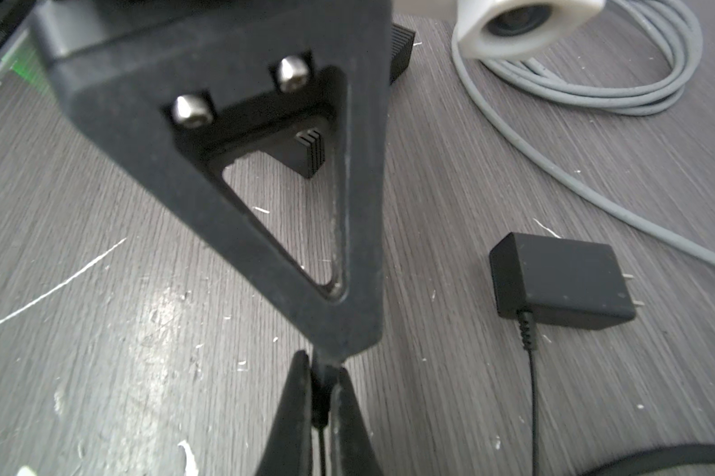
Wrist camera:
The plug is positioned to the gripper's right.
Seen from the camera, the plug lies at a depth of 13.8 centimetres.
